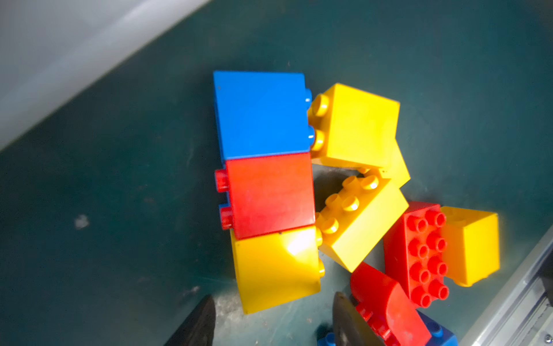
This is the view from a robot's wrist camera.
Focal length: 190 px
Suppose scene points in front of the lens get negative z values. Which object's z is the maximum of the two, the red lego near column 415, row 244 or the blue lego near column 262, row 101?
the blue lego

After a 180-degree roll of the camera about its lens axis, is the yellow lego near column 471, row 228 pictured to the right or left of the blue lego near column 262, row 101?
left

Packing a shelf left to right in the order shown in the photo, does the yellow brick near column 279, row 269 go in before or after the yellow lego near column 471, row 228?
before

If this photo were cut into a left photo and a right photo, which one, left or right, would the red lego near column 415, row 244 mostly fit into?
right

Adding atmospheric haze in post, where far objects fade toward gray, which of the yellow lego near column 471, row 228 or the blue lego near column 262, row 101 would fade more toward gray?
the yellow lego

